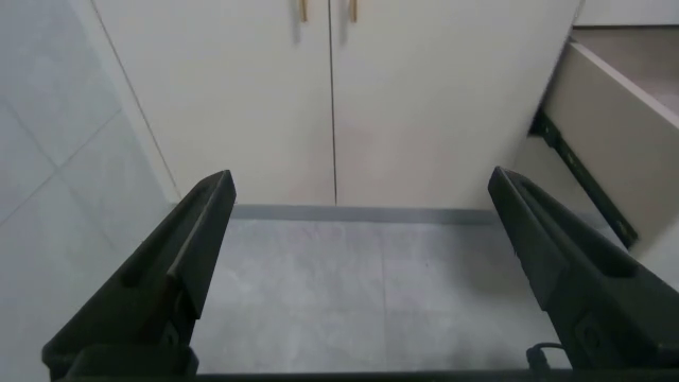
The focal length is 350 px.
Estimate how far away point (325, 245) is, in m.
0.967
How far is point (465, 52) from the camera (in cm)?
62.7
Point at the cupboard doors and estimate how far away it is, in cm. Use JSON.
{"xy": [425, 96], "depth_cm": 69.0}
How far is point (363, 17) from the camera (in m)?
0.594
